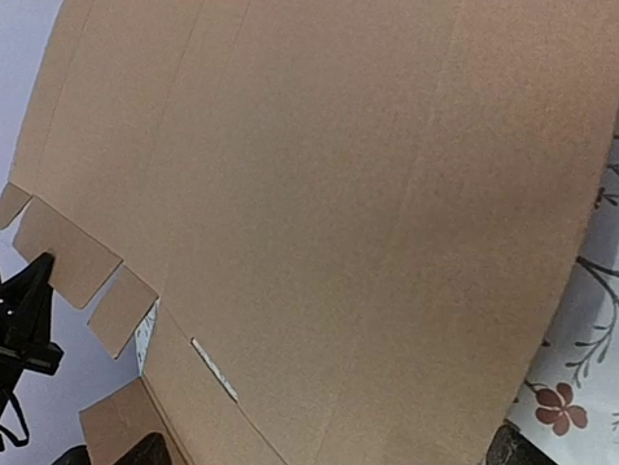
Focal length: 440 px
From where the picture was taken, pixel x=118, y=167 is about 33.6cm away.
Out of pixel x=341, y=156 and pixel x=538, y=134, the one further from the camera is pixel x=341, y=156.
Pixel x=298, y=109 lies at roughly 20.2cm from the camera.
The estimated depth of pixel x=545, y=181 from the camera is 11.1cm.
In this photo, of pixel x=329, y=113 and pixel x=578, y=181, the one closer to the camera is pixel x=578, y=181.
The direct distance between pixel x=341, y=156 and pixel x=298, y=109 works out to 4.1cm.
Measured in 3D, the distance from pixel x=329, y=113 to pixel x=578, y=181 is 11.0cm.
